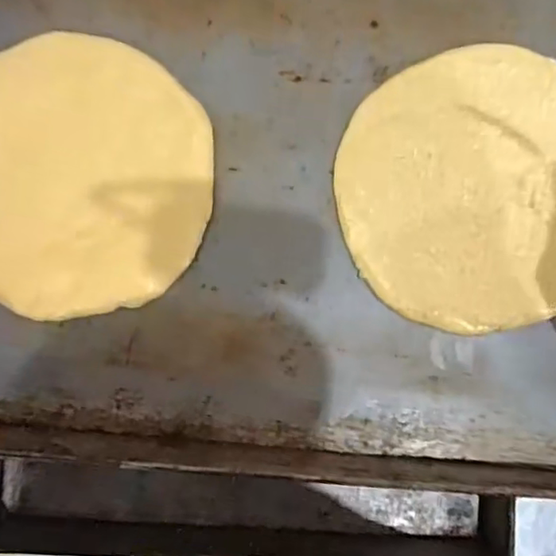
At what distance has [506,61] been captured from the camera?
0.45 m

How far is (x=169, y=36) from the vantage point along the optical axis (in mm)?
490

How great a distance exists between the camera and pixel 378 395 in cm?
44.2

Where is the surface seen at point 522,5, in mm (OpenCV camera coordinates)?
(184, -202, 467)

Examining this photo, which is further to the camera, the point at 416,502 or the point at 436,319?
the point at 416,502

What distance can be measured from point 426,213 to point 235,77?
0.18 m

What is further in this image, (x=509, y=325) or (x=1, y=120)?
(x=1, y=120)

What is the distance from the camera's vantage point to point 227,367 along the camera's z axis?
461 millimetres

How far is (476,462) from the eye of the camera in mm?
433

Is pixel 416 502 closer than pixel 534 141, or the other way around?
pixel 534 141

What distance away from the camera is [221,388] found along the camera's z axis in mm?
459

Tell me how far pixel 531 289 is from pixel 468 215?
0.07m

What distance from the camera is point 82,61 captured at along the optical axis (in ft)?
1.56

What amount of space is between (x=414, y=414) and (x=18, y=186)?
0.33m

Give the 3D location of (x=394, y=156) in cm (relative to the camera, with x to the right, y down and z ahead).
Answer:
(8.6, -8.7, 45.1)

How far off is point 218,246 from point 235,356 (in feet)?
0.27

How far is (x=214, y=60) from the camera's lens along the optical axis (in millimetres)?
485

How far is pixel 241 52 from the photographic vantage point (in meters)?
0.48

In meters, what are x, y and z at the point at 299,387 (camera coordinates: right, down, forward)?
(0.018, 0.081, 0.452)

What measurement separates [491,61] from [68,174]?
31.7cm

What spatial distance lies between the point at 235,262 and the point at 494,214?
190 mm
